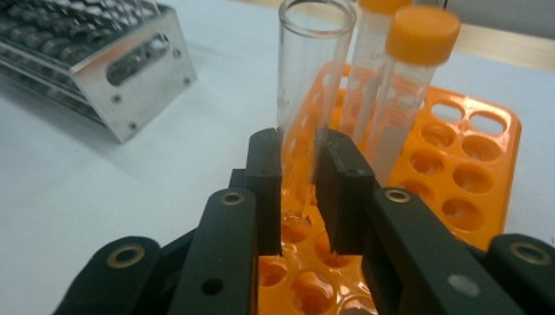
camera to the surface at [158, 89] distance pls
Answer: Around 26.1 centimetres
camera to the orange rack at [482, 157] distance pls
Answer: Around 16.1 centimetres
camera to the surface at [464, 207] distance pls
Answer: Around 14.0 centimetres
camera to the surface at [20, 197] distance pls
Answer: Around 22.4 centimetres
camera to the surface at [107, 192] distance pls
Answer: Around 22.1 centimetres
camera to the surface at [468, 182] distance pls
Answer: Around 15.1 centimetres
